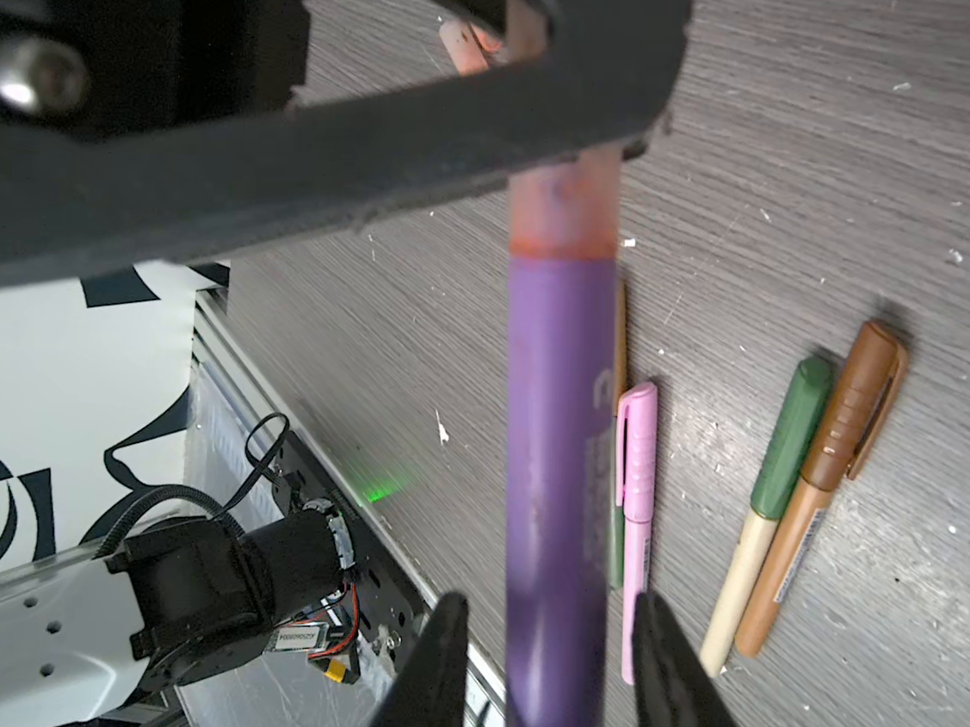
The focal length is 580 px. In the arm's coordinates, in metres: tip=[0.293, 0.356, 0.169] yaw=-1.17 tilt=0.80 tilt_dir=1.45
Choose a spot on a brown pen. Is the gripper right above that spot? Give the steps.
Brown pen: pixel (874, 372)
Where the gripper would land: (840, 416)
Offset right in the image ≈ 0.010 m
Offset up in the image ≈ 0.015 m
Image right, in the arm's axes = (cos(yaw), sin(yaw)) = (cos(-1.17), sin(-1.17)) = (0.390, -0.921)
Image up, in the arm's axes = (-sin(yaw), cos(yaw)) = (0.921, 0.390)
Move = offset right × image right + offset up × image up = 0.010 × (0.390, -0.921) + 0.015 × (0.921, 0.390) = (0.018, -0.003) m
Target = tip + move = (0.293, 0.356) + (0.018, -0.003) = (0.311, 0.353) m
Length of the move = √(0.018² + (-0.003)²) = 0.018 m
Lined up (within 0.02 m)? 0.018 < 0.02, so yes
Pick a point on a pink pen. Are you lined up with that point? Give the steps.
Pink pen: pixel (639, 404)
Where the gripper would land: (840, 416)
Offset right in the image ≈ -0.080 m
Offset up in the image ≈ -0.012 m, ignoring height (the point only appears above the landing spot because of the viewpoint)
Image right, in the arm's axes = (cos(yaw), sin(yaw)) = (cos(-1.17), sin(-1.17)) = (0.390, -0.921)
Image up, in the arm's axes = (-sin(yaw), cos(yaw)) = (0.921, 0.390)
Move = offset right × image right + offset up × image up = -0.080 × (0.390, -0.921) + (-0.012) × (0.921, 0.390) = (-0.042, 0.069) m
Target = tip + move = (0.293, 0.356) + (-0.042, 0.069) = (0.251, 0.425) m
Length of the move = √((-0.042)² + 0.069²) = 0.081 m
Lined up (within 0.02 m)? 0.081 ≥ 0.02, so no
